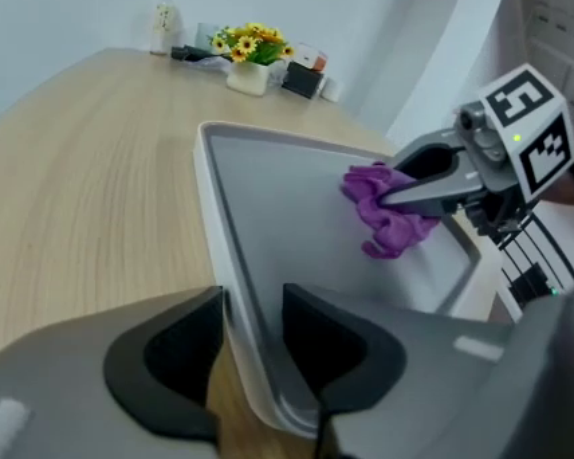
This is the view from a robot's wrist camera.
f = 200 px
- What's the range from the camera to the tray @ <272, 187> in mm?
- Approximately 190 mm.
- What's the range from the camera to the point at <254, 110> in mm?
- Approximately 352 mm.
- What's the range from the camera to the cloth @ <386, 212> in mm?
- Approximately 197 mm.
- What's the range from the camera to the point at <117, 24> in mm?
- Approximately 311 mm.
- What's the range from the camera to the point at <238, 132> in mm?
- Approximately 216 mm.
